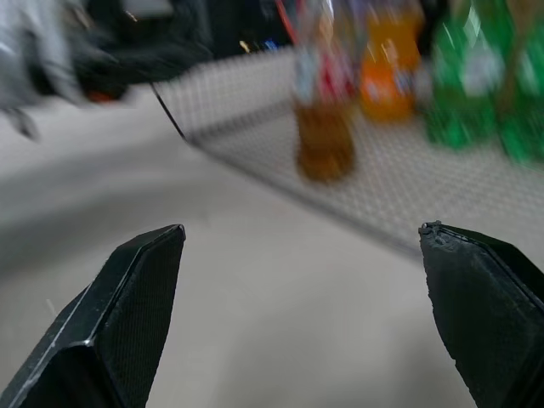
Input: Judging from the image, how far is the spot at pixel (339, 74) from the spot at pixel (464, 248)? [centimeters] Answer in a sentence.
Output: The 3D distance between the spot at pixel (339, 74) and the spot at pixel (464, 248) comes to 20.7 cm.
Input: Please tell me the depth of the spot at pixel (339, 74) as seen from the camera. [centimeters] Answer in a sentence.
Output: The spot at pixel (339, 74) has a depth from the camera of 25.3 cm.
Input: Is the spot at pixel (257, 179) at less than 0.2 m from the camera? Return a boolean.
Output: False
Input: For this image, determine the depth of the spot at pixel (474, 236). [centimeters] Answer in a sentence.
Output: Relative to the camera, the spot at pixel (474, 236) sits at a depth of 7.9 cm.
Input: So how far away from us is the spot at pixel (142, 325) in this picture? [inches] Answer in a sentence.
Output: The spot at pixel (142, 325) lies at roughly 2.7 in from the camera.
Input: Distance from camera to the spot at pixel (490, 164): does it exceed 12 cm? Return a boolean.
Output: True
